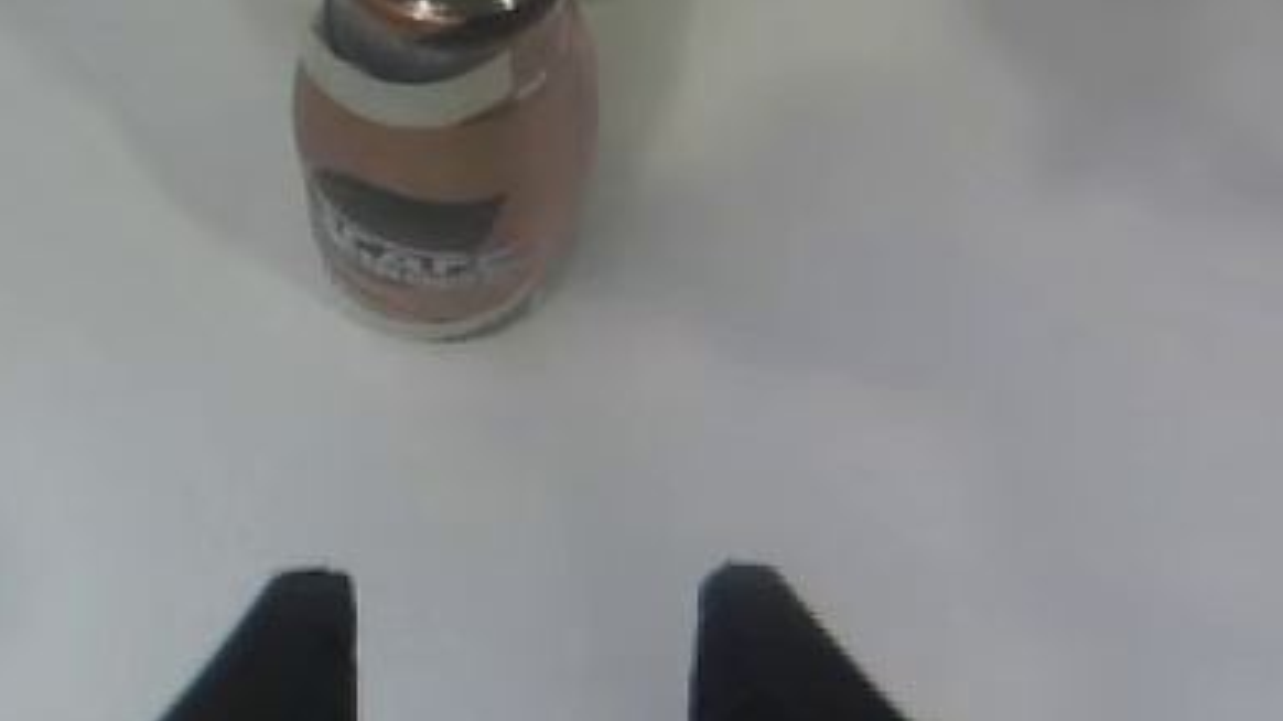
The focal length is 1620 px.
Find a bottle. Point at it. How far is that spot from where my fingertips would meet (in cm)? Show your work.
Where the fingertips would meet: pixel (526, 685), depth ≈ 12.0 cm
Bottle: pixel (444, 87), depth ≈ 25.5 cm
Ahead = object depth - fingertip depth = 25.5 - 12.0 = 13.5 cm
Right of the fingertips ≈ -1.0 cm
Down from the fingertips ≈ -5.8 cm
Total distance = sqrt(ahead^2 + right^2 + down^2) = sqrt(13.5^2 + (-1.0)^2 + (-5.8)^2) = 14.7 cm
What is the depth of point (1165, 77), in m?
0.390
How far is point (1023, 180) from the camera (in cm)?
38.1
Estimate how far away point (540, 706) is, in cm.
34.1
